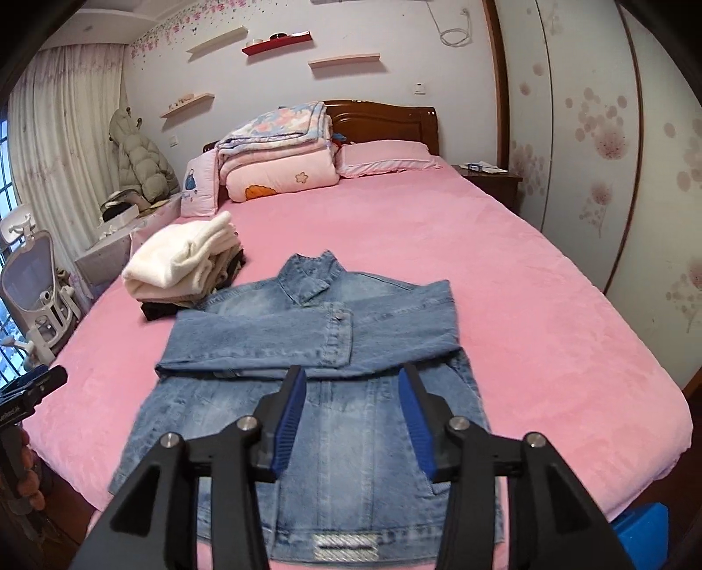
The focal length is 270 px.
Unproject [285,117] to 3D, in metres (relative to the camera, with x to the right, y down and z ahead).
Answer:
(-0.370, -1.014, 1.195)

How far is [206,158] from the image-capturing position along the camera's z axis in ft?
3.895

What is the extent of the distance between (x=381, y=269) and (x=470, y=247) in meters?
0.271

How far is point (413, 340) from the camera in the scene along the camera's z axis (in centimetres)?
43.2

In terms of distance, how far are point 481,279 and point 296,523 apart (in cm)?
57.5

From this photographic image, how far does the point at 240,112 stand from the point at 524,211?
2328mm

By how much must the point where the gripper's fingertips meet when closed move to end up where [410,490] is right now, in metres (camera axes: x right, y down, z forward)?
(0.062, 0.172, 0.109)

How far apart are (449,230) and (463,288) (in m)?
0.312

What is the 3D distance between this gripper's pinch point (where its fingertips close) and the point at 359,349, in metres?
0.316

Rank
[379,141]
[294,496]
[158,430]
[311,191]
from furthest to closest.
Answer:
1. [379,141]
2. [311,191]
3. [158,430]
4. [294,496]

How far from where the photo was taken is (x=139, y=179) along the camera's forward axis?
1.284m

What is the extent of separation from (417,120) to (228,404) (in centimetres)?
199.6

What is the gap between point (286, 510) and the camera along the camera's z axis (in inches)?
8.99

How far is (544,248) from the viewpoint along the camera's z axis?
64.7 cm

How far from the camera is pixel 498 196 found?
63.15 inches

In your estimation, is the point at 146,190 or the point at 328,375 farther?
the point at 146,190

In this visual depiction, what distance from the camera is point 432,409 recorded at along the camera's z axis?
3.37 inches

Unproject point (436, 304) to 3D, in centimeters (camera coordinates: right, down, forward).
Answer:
(15.7, 0.5, 48.6)

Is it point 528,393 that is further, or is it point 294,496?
point 528,393

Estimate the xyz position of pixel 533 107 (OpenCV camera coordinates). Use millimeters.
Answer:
(1229, -1317, 1145)

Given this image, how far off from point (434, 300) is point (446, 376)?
0.577 feet

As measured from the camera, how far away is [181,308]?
59.6 centimetres

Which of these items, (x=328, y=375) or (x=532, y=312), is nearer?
(x=328, y=375)

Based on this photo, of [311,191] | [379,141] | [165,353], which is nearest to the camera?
[165,353]

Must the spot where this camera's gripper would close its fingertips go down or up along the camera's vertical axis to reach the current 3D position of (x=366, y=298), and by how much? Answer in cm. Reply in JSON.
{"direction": "up", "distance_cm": 4.2}

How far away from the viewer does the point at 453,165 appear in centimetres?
174.2

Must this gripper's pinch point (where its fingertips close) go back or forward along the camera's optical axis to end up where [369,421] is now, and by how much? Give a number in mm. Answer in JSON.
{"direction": "forward", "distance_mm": 191}
